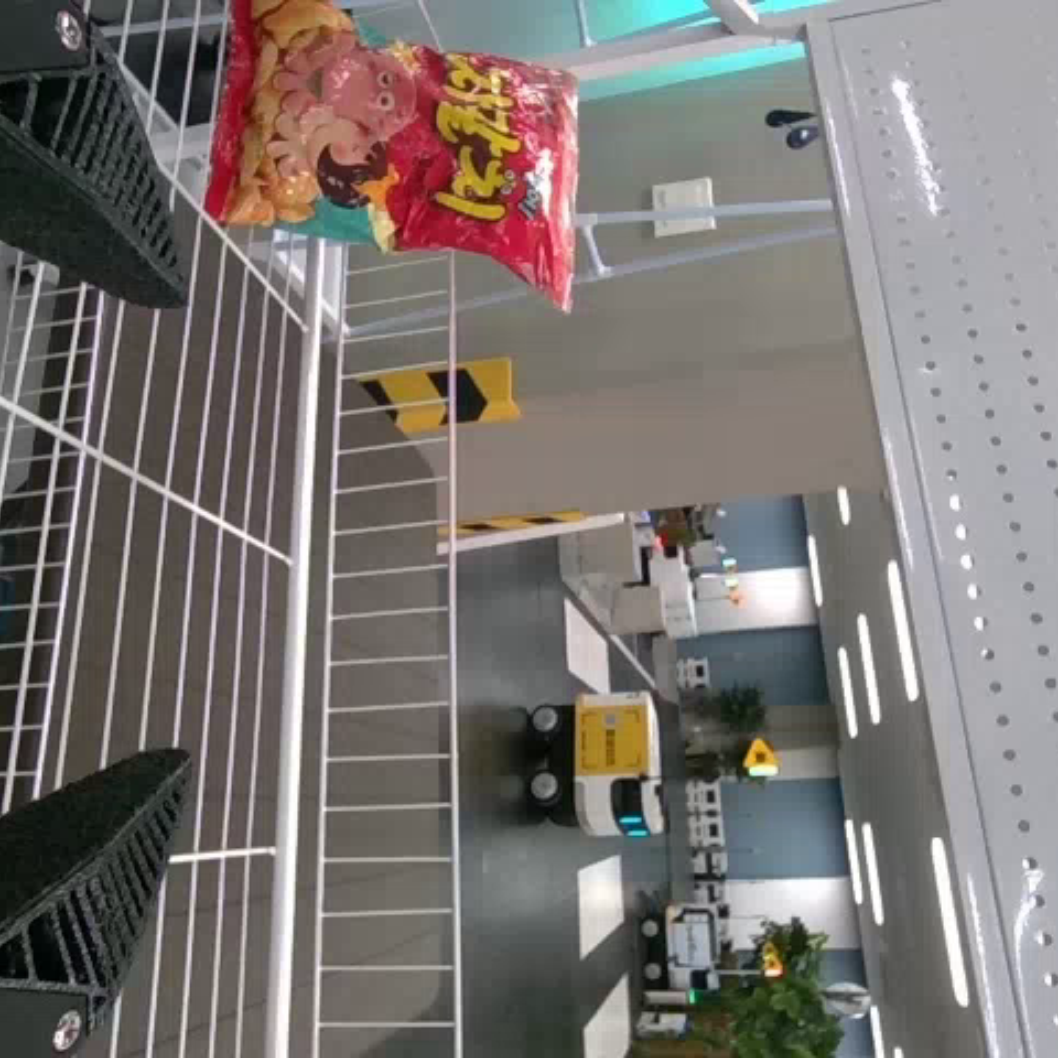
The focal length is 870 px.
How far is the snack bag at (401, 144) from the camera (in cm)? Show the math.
Actual size ≈ 21.4 cm
Opposite edges: (223, 98), (573, 188)
Size in the image = √((573 - 223)² + (188 - 98)²) = 361 px
Depth = focal length · actual size / size in the image = 870 · 21.4 / 361 = 51.6 cm
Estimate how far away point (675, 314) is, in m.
1.649
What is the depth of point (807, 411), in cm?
179.0
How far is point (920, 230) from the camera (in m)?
0.502
